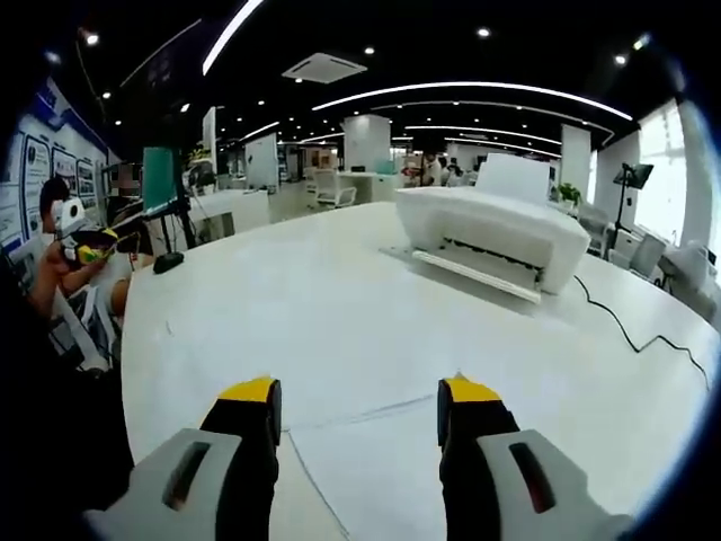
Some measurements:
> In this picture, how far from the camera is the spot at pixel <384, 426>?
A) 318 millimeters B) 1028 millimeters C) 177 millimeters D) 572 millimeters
C
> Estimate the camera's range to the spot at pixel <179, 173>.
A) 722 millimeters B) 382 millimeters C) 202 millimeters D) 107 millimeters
A
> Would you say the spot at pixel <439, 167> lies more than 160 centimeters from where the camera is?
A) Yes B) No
A
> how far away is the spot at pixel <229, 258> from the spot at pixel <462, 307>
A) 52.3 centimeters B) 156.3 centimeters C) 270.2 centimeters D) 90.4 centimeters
A
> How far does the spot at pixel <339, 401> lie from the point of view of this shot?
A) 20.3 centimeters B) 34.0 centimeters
A
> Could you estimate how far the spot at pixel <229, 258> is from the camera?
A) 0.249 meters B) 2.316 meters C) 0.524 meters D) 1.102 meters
C
